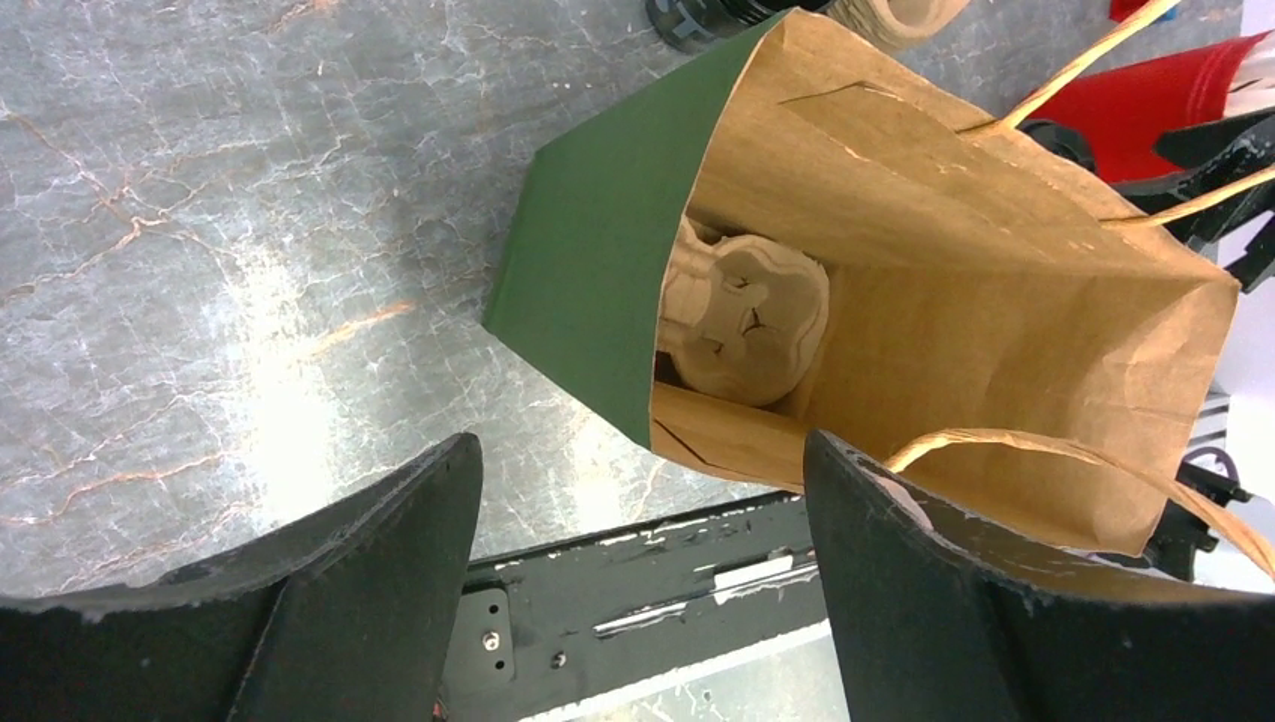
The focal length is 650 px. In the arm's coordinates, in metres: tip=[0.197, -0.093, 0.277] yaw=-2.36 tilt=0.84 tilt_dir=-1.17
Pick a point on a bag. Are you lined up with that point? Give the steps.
Bag: at (1029, 316)
Spot straight below the gripper: (614, 429)
Offset right in the picture ~ 0.228 m
Offset up in the picture ~ 0.021 m
Picture right, in the arm's axes = (cos(yaw), sin(yaw)) = (cos(-2.36), sin(-2.36)) = (-0.710, -0.704)
Picture up, in the arm's axes = (-sin(yaw), cos(yaw)) = (0.704, -0.710)
Move = offset right * picture right + offset up * picture up = 0.228 * (-0.710, -0.704) + 0.021 * (0.704, -0.710) = (-0.147, -0.175) m
New position = tip + move = (0.197, -0.093) + (-0.147, -0.175) = (0.050, -0.268) m
Distance to move = sqrt((-0.147)**2 + (-0.175)**2) = 0.229 m
Lined up (within 0.02 m)? 0.229 >= 0.02, so no
